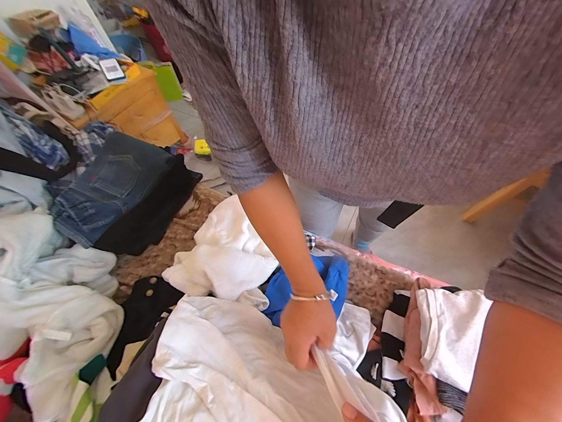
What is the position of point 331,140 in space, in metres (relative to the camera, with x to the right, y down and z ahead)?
(0.047, -0.066, 0.229)

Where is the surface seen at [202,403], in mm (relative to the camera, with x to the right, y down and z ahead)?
(-105, 258, 327)

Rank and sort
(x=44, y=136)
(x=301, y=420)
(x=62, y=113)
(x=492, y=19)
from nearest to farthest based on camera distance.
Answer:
(x=492, y=19) → (x=301, y=420) → (x=44, y=136) → (x=62, y=113)

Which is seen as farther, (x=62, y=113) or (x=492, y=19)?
(x=62, y=113)

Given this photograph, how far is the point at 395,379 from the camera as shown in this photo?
508 millimetres

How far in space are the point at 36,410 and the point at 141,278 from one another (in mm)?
297

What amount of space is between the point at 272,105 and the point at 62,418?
68.2 cm

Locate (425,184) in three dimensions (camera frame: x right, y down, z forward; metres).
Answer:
(0.135, -0.025, 0.228)

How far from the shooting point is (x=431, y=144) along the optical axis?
196mm

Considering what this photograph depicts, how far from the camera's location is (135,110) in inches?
48.56

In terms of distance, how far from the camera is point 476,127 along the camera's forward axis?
0.572ft

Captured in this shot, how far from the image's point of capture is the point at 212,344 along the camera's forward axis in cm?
38.2

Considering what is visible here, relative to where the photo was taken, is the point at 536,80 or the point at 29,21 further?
the point at 29,21

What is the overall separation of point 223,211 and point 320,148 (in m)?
0.48

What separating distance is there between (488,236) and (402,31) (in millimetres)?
1473

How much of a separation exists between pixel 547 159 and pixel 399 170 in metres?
0.09

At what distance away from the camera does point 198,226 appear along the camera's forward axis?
76.1 cm

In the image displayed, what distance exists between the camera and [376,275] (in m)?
0.65

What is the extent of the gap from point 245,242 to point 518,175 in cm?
53.5

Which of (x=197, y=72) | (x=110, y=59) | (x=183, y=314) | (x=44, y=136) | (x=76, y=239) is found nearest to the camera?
(x=197, y=72)

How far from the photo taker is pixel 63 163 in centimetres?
75.6

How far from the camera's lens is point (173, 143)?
4.957ft

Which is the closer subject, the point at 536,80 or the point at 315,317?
the point at 536,80
